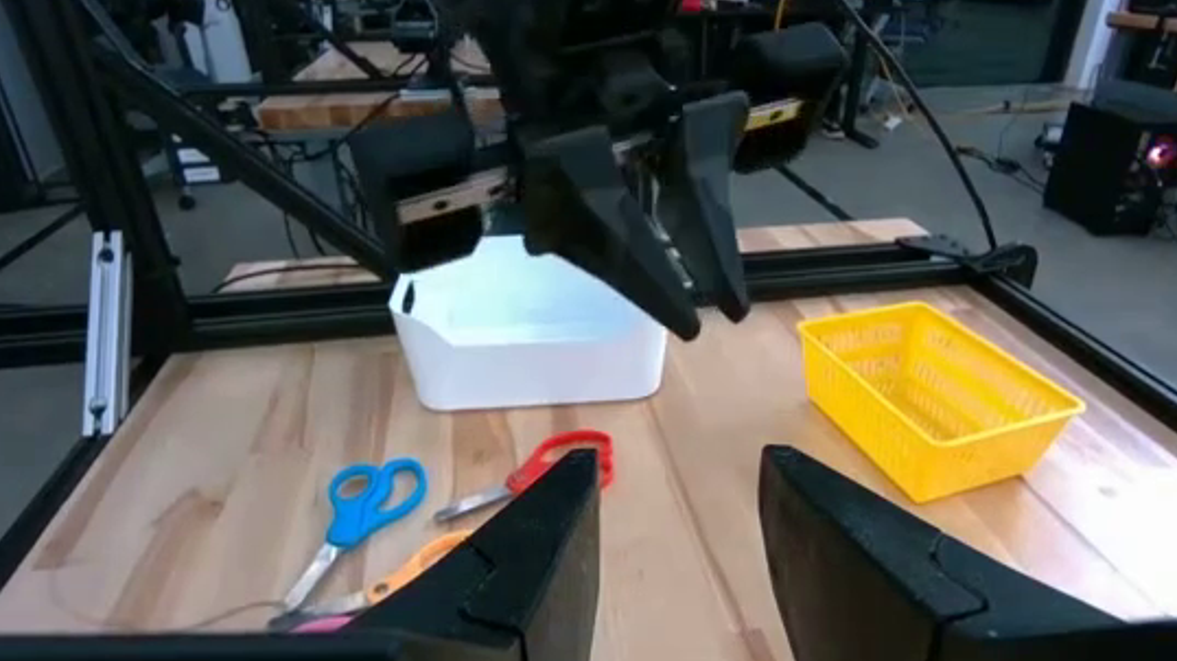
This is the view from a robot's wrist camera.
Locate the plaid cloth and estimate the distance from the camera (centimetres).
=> No plaid cloth in view, so I can't say.
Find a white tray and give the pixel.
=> (532, 342)
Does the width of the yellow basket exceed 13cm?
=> Yes.
